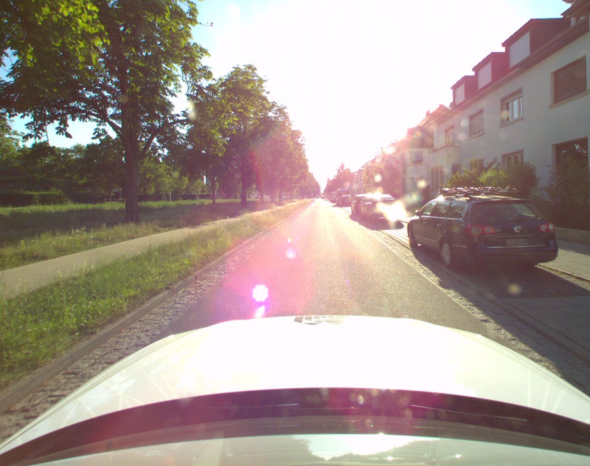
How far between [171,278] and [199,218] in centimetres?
1200

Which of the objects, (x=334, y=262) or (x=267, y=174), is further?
(x=267, y=174)

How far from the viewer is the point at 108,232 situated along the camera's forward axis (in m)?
11.2

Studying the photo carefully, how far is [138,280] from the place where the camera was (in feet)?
19.1

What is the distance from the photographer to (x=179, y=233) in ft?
41.7

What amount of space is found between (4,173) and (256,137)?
43139 mm

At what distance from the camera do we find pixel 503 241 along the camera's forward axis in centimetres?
552

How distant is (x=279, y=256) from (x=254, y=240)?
3082 mm

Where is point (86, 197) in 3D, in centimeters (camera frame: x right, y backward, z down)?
(-2780, -4458, -487)

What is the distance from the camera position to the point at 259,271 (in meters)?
7.01

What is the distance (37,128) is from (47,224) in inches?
159

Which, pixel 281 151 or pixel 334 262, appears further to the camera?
pixel 281 151

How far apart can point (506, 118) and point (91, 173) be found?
64635 millimetres

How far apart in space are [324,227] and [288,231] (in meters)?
1.84

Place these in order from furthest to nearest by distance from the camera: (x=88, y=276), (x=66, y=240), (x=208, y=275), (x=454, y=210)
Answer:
(x=66, y=240) > (x=208, y=275) > (x=454, y=210) > (x=88, y=276)

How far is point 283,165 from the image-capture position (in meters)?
41.8

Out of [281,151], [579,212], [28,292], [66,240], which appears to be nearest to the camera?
[28,292]

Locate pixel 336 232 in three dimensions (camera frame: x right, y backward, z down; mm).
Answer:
(1719, -12805, -27)

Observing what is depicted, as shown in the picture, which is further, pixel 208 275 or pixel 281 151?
pixel 281 151

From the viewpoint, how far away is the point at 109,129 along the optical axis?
548 inches

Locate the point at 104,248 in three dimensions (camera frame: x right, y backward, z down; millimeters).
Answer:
(-5271, -9395, 377)

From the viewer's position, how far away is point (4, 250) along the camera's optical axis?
27.1ft

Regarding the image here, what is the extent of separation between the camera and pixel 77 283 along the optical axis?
18.1ft
